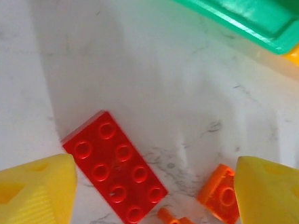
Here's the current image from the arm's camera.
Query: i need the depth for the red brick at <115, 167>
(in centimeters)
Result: 14.8 centimetres
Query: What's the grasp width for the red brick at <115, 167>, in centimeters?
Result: 3.0 centimetres
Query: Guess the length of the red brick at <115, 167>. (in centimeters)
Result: 6.4 centimetres
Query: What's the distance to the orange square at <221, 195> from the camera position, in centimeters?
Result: 18.3 centimetres
